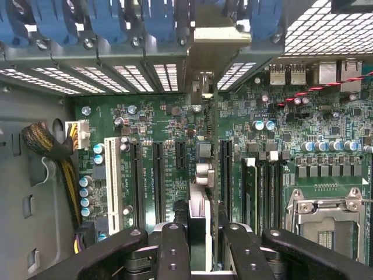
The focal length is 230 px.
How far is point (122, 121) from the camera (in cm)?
20.5
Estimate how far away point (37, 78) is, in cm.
13.2
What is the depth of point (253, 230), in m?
0.212
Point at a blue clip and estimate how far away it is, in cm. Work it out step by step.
Position in the image: (116, 24)
Opposite edges: (91, 24), (121, 17)
Apparent size = √((121 - 91)² + (24 - 17)²) = 31 px
Actual size ≈ 1.1 cm
Depth = focal length · actual size / apparent size = 230 · 1.1 / 31 = 8.2 cm
